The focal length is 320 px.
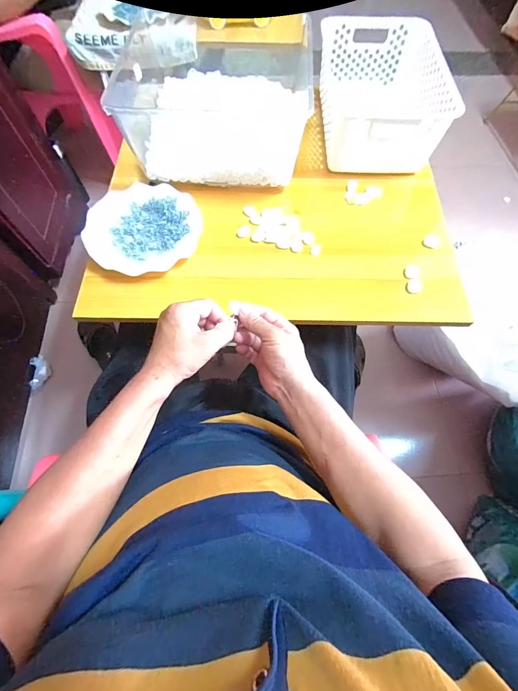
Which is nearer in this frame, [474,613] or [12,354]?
[474,613]

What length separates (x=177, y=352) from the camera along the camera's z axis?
349 millimetres

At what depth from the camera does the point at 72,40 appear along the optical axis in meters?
0.78

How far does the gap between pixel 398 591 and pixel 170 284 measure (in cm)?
46.1

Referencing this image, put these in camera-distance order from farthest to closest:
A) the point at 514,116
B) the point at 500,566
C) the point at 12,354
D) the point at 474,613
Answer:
the point at 514,116
the point at 12,354
the point at 500,566
the point at 474,613

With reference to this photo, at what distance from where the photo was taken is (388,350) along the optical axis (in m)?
1.01

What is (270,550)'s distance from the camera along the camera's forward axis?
238 millimetres

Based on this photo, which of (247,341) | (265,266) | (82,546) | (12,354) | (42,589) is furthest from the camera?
(12,354)

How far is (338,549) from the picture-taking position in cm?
28.0

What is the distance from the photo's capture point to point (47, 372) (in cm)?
94.6

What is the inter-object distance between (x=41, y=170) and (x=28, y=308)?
40.2 cm

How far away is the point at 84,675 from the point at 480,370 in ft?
2.54

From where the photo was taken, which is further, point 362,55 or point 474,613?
point 362,55

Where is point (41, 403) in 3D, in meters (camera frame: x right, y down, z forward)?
(-0.639, 0.170, 0.931)

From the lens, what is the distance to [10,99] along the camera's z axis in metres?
0.80

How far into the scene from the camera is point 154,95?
61.7cm

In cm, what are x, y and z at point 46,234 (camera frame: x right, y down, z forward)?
(-63.6, -33.1, 94.9)

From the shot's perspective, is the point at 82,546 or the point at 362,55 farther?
the point at 362,55

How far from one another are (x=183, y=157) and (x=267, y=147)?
0.16 meters

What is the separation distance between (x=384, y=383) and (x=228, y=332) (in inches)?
32.02

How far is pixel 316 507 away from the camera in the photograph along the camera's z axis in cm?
31.9

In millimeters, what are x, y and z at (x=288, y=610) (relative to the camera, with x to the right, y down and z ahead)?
(19, 169, 203)

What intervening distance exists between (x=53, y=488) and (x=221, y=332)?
0.22m
